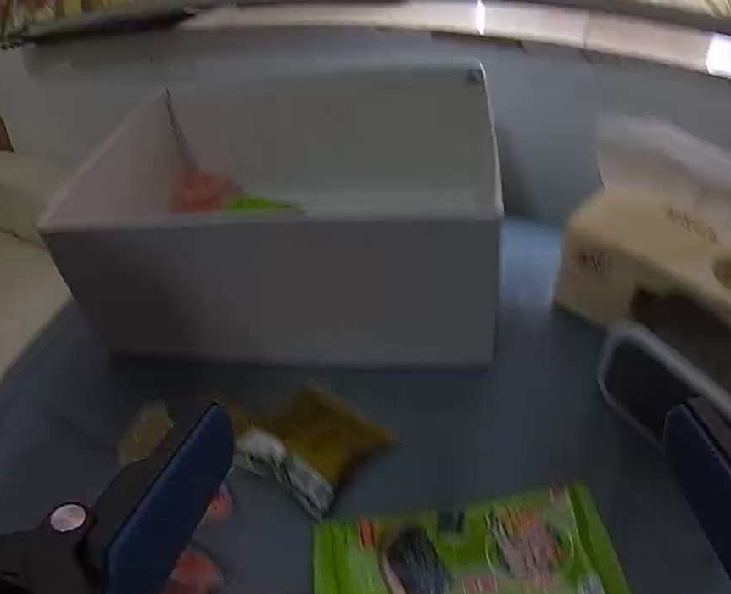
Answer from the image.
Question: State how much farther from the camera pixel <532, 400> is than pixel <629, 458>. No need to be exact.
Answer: ~41 millimetres

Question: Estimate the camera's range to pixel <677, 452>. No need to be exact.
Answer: ~89 millimetres

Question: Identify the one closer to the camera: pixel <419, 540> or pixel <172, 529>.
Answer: pixel <172, 529>

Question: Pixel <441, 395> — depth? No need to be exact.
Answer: ~314 millimetres

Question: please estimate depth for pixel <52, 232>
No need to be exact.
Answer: ~284 millimetres

